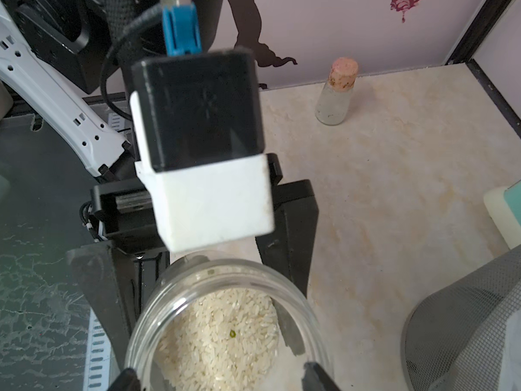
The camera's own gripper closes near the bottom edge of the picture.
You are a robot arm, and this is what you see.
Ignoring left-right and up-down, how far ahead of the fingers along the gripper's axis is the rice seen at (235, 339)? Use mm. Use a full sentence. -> The forward distance from the fingertips along the approach axis to the rice seen at (235, 339) is 48 mm.
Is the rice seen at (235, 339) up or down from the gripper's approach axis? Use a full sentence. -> To aim directly at the rice seen at (235, 339), the end effector must shift, in its own frame, down.
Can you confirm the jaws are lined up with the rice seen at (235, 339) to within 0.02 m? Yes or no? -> no
